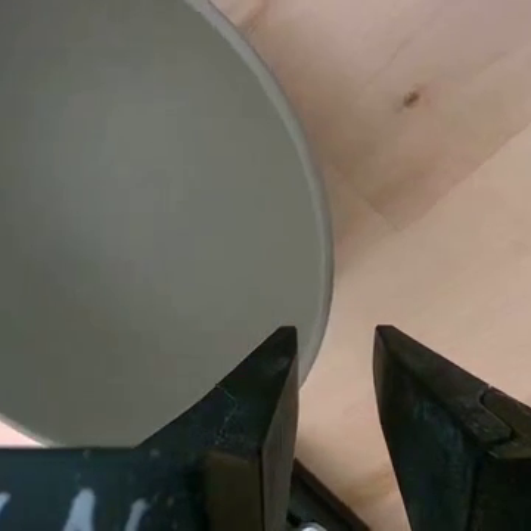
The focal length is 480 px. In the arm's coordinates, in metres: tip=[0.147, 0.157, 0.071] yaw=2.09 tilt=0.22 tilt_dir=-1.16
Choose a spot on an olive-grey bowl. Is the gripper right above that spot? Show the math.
Olive-grey bowl: at (75, 207)
Spot straight below the gripper: (371, 256)
Offset right in the picture ~ -0.115 m
Offset up in the picture ~ 0.018 m
Picture right, in the arm's axes = (cos(yaw), sin(yaw)) = (cos(2.09), sin(2.09)) = (-0.496, 0.868)
Picture up, in the arm's axes = (-sin(yaw), cos(yaw)) = (-0.868, -0.496)
Move = offset right * picture right + offset up * picture up = -0.115 * (-0.496, 0.868) + 0.018 * (-0.868, -0.496) = (0.041, -0.109) m
Target = tip + move = (0.147, 0.157) + (0.041, -0.109) = (0.188, 0.048) m
Length of the move = sqrt(0.041**2 + (-0.109)**2) = 0.116 m
Lined up (within 0.02 m)? 0.116 >= 0.02, so no
